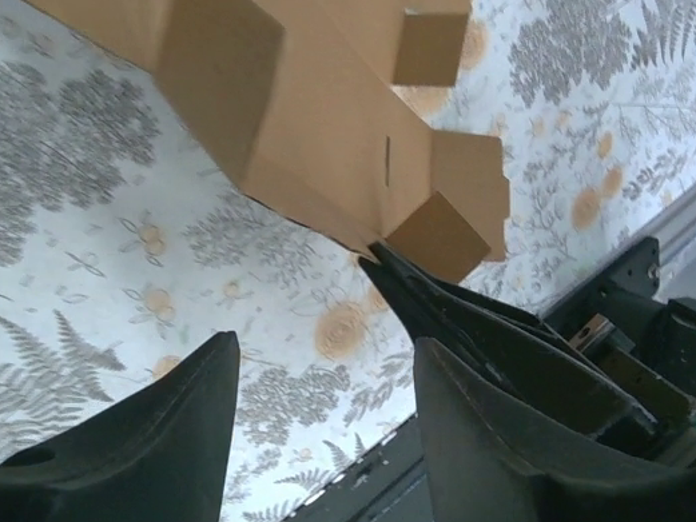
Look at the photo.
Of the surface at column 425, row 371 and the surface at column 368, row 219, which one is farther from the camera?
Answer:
surface at column 368, row 219
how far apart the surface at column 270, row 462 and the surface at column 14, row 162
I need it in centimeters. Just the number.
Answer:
24.2
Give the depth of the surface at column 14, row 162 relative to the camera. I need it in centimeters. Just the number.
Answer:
25.1
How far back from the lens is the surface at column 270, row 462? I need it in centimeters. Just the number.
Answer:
38.2
